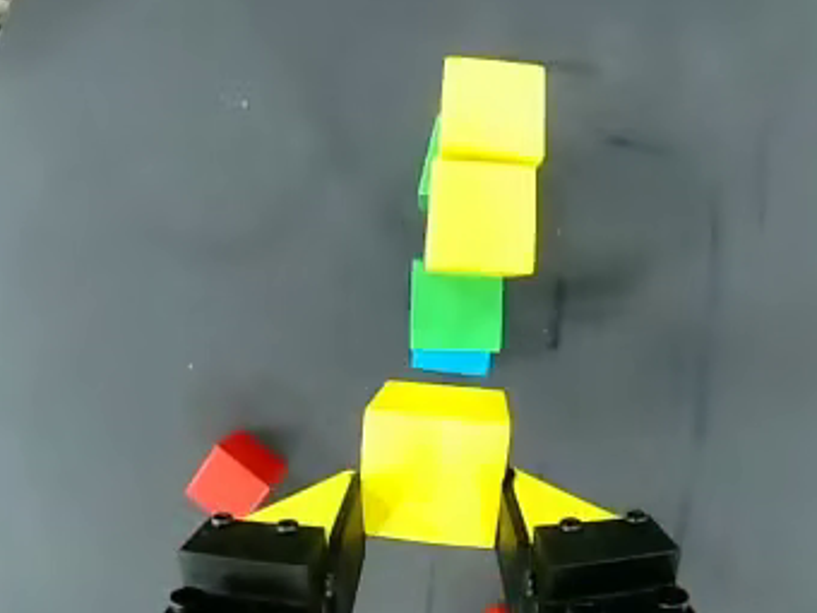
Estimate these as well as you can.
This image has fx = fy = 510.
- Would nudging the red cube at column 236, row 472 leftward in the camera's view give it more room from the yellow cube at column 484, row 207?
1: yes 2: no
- 1
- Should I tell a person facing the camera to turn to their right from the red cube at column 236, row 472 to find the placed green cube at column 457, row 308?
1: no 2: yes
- 1
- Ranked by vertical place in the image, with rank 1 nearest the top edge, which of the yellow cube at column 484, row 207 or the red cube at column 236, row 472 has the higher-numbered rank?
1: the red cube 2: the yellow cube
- 1
